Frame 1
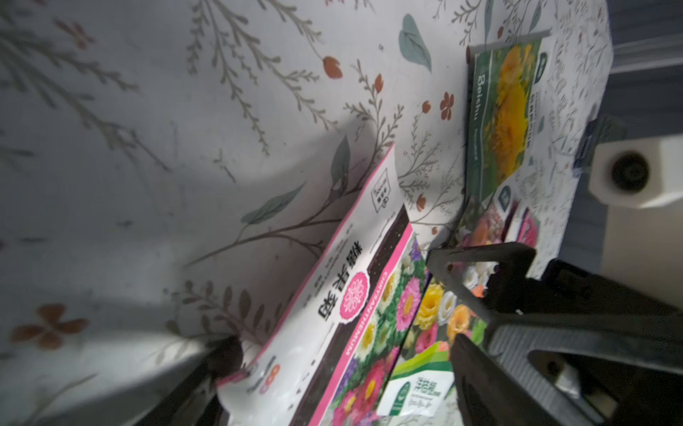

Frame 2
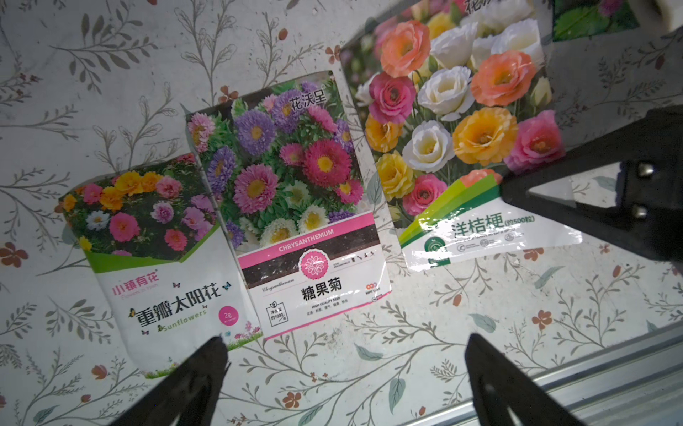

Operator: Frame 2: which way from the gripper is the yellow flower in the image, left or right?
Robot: right
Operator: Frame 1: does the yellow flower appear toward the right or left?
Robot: right
